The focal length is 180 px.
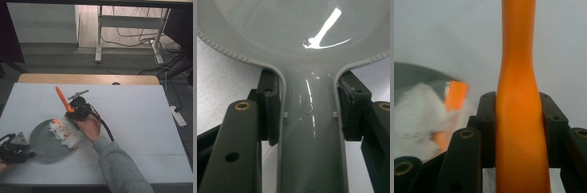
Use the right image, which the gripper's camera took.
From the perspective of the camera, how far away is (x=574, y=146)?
62 millimetres

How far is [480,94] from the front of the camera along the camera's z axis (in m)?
0.170

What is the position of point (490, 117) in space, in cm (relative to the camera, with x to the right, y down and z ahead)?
(0.0, 1.0, 7.8)

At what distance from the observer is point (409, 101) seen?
17.6 cm

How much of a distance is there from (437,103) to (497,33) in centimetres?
10.3

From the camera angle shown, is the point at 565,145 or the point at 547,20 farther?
the point at 547,20

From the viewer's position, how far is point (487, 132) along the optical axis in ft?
0.252

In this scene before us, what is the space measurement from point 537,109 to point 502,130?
2.0 cm

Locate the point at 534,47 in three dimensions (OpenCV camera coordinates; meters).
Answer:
(0.047, -0.052, 0.184)

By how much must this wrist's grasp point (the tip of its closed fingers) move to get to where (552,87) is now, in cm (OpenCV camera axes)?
(4.4, -1.5, 5.0)

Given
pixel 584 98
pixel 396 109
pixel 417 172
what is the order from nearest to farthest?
pixel 417 172, pixel 584 98, pixel 396 109

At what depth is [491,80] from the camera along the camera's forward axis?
0.573 ft

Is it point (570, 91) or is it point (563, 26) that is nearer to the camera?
point (570, 91)

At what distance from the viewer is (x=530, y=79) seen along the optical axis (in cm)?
9.4

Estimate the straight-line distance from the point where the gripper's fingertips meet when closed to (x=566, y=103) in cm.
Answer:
6.8

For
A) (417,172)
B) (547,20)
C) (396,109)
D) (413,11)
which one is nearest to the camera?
(417,172)

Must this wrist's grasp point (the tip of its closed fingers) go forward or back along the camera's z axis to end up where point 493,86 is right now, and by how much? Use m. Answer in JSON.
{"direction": "forward", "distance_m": 0.060}

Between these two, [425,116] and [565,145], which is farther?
[425,116]

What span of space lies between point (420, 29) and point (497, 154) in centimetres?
20.4

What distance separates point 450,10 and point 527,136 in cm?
21.2

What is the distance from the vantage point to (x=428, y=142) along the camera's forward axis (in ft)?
0.509

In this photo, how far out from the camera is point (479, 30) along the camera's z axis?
8.12 inches

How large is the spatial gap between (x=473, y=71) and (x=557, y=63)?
0.280 ft

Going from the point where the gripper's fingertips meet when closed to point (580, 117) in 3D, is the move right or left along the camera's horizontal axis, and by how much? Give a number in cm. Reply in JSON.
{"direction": "right", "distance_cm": 6.3}

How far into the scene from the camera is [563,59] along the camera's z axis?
173 mm

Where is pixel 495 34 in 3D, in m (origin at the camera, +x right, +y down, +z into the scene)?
(0.006, -0.071, 0.200)

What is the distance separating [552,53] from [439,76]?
4.67 inches
